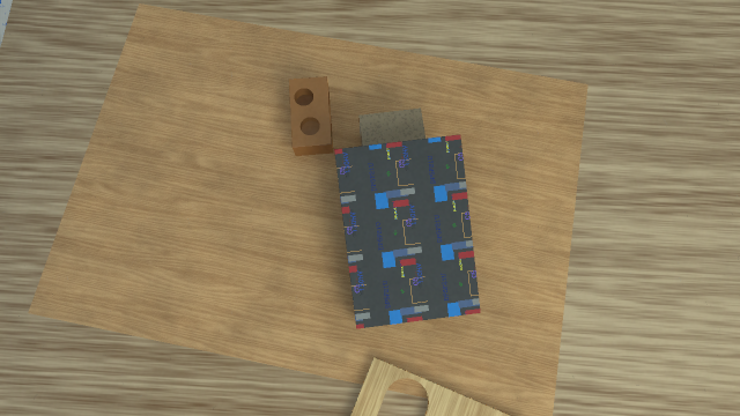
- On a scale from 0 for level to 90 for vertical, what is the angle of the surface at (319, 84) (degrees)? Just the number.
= 0
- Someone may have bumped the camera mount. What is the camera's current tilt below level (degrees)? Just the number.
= 76
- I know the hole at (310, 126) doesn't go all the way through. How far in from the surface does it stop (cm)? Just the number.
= 1
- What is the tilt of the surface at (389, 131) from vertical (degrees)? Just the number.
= 90
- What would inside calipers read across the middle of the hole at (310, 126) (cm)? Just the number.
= 2
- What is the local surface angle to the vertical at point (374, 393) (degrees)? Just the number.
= 90
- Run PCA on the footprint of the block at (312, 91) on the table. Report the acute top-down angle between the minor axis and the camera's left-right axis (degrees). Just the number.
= 5
